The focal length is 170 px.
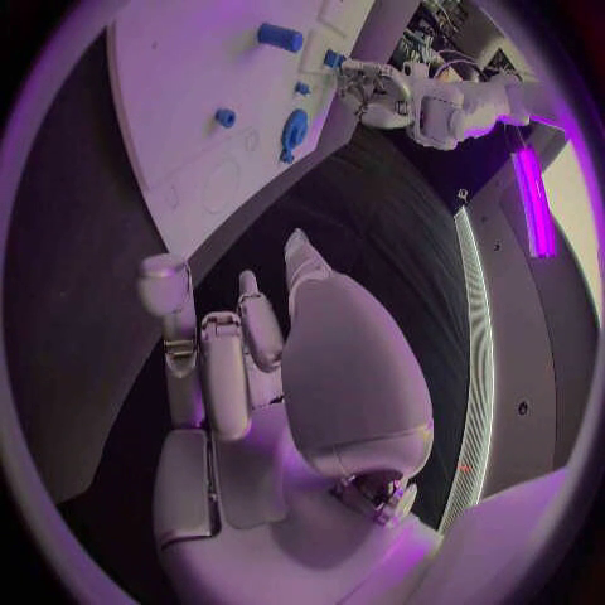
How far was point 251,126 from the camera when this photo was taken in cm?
15.8

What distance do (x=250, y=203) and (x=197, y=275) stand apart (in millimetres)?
140

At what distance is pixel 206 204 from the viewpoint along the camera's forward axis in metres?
0.178

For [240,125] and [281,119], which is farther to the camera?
[281,119]

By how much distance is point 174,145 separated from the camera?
94mm

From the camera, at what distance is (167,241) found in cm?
14.9

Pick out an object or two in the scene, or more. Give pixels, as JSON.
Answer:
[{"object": "board", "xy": [164, 140]}]

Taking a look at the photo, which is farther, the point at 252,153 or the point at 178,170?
the point at 252,153

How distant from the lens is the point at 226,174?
0.583 feet

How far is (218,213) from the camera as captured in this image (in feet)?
0.694

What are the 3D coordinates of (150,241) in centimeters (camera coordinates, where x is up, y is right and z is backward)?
(5.0, -15.3, -13.2)

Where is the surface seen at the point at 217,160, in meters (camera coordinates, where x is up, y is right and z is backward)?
(0.125, -0.089, -0.150)

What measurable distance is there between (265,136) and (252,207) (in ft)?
0.412

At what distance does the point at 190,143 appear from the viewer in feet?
0.351

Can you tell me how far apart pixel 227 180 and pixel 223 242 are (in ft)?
0.357

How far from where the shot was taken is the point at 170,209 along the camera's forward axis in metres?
0.132
